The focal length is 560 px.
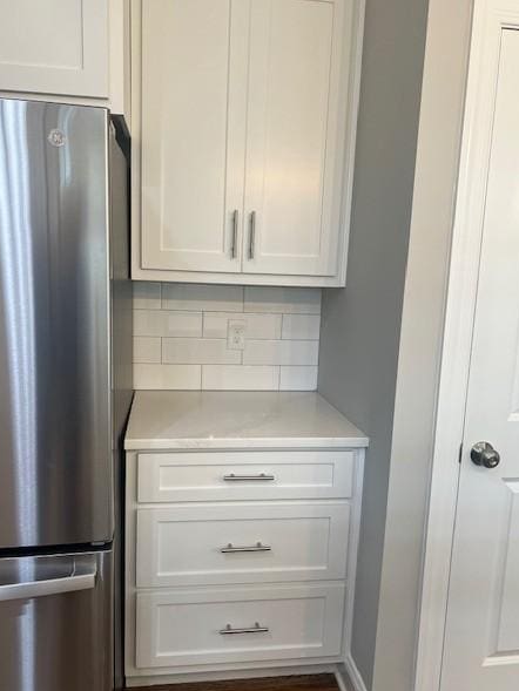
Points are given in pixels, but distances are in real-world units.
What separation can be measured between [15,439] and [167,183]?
38.3 inches

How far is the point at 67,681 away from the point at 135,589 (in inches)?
13.7

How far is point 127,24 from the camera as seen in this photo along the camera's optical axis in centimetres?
176

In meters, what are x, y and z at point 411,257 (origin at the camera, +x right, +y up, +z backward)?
(0.39, 0.23, -1.44)

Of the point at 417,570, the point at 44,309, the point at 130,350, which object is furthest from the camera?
the point at 130,350

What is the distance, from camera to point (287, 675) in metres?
1.88

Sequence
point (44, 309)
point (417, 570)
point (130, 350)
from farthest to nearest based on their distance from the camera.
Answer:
point (130, 350)
point (417, 570)
point (44, 309)

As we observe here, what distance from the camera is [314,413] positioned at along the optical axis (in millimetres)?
1970

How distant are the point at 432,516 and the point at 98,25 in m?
1.54

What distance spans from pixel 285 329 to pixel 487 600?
120 cm

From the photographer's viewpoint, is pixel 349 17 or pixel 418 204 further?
pixel 349 17

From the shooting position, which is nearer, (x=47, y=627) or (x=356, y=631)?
(x=47, y=627)

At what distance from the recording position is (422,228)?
1435mm

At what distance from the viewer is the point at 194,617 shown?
173 centimetres

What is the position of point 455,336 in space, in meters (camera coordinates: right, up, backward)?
(0.52, 0.02, -1.47)

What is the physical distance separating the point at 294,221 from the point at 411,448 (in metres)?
0.88

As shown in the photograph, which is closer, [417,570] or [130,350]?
[417,570]

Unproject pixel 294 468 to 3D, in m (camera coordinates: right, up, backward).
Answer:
(0.11, -0.38, -1.71)

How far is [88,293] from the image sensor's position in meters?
1.26

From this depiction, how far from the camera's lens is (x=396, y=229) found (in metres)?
1.53

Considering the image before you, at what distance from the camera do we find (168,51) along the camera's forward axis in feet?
5.84

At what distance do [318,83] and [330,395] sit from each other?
1.10m

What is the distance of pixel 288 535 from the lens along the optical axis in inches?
68.3
